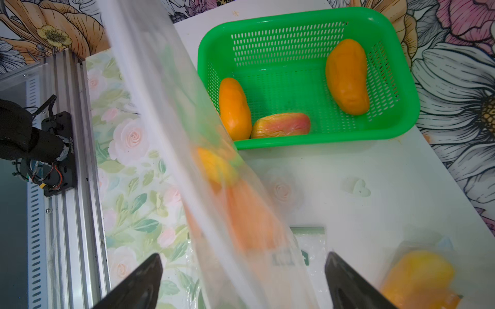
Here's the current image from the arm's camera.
Wrist camera up/down from the gripper's centerline toward the green basket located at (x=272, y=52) - Up
the green basket lateral position vs fingertips - Right: 64 mm
fingertips to the green basket along approach axis - 402 mm
